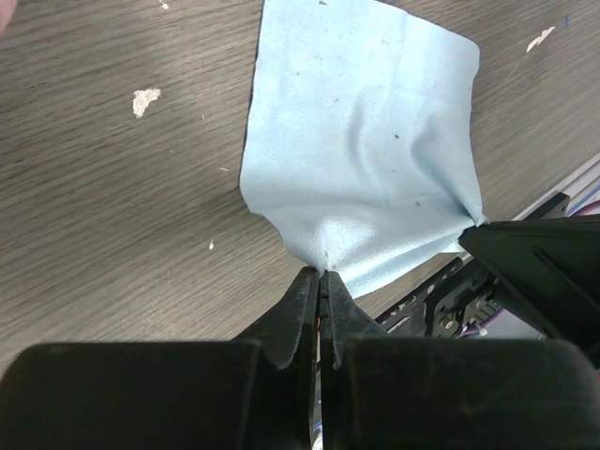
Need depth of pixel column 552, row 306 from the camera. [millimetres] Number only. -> 190
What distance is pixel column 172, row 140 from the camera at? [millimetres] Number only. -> 136
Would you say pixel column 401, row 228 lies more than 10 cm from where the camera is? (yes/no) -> yes
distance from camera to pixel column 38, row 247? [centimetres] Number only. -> 12.8
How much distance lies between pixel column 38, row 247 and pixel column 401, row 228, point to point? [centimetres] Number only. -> 13.6
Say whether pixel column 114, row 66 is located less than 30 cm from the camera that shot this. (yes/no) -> yes
